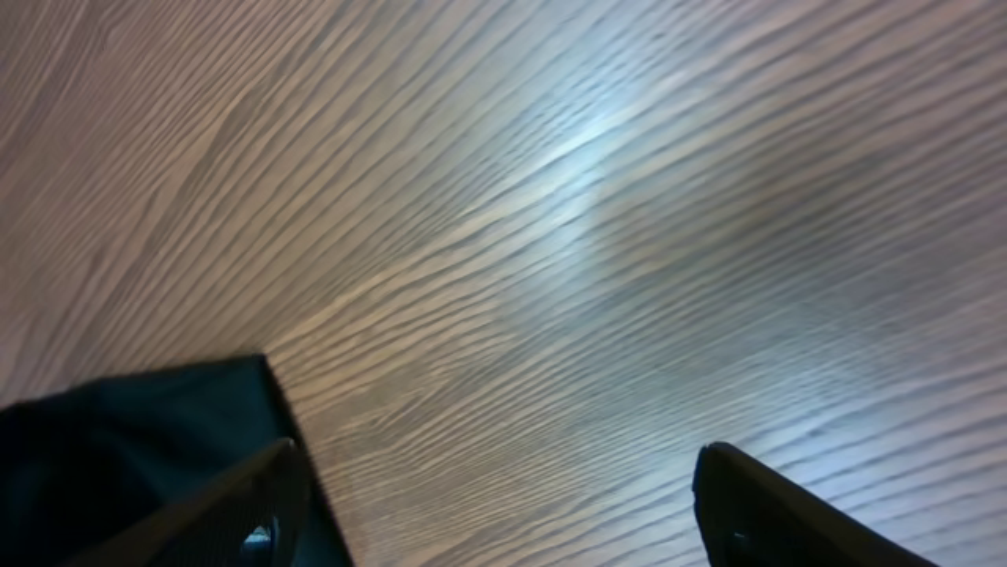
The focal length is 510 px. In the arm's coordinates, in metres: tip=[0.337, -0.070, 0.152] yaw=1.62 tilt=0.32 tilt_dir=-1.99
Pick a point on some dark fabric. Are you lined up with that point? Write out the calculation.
Dark fabric: pixel (120, 443)
Where the gripper would land: (597, 263)
Offset right in the picture ≈ -0.325 m
Offset up in the picture ≈ -0.153 m
Picture right, in the arm's axes = (cos(yaw), sin(yaw)) = (cos(1.62), sin(1.62)) = (-0.049, 0.999)
Picture up, in the arm's axes = (-sin(yaw), cos(yaw)) = (-0.999, -0.049)
Move = offset right * picture right + offset up * picture up = -0.325 * (-0.049, 0.999) + (-0.153) * (-0.999, -0.049) = (0.169, -0.317) m
New position = tip + move = (0.337, -0.070) + (0.169, -0.317) = (0.506, -0.387) m
Length of the move = sqrt(0.169^2 + (-0.317)^2) = 0.359 m
Lined up (within 0.02 m)? 0.359 >= 0.02, so no
